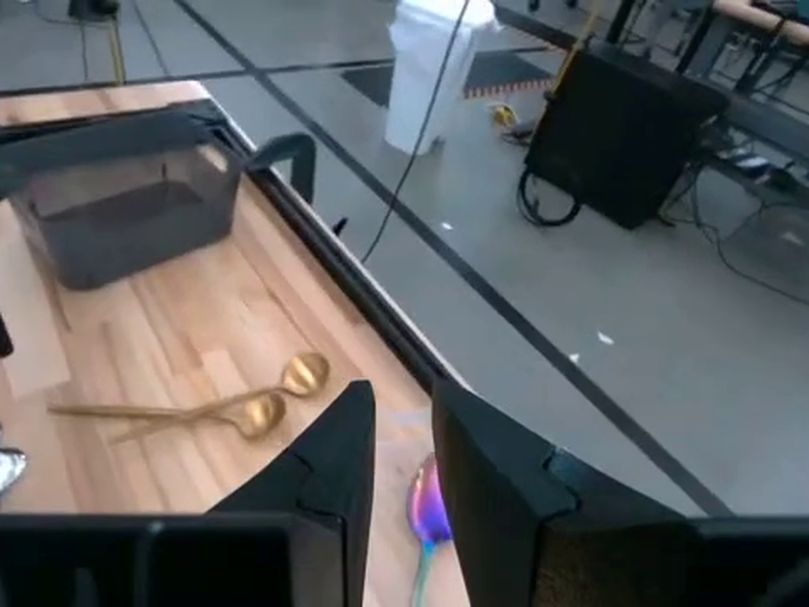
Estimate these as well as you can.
Prompt: Is the iridescent purple spoon at (427, 516) positioned less than 40 centimetres from the arm's fingertips? Reply YES or NO.
Response: YES

